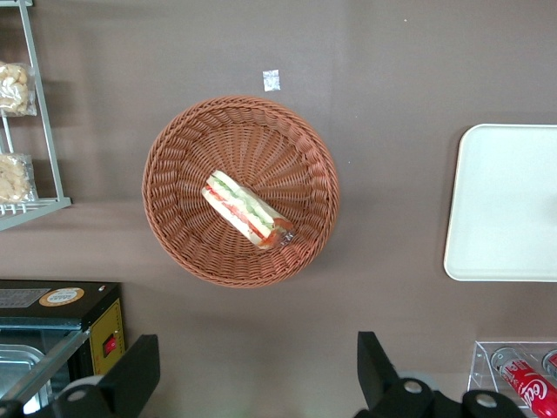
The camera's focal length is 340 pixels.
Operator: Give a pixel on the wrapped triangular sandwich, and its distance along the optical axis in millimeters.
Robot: (244,210), 475 millimetres
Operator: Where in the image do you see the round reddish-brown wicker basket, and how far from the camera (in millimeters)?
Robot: (173,222), 548 millimetres
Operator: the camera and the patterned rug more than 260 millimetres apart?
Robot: no patterned rug visible
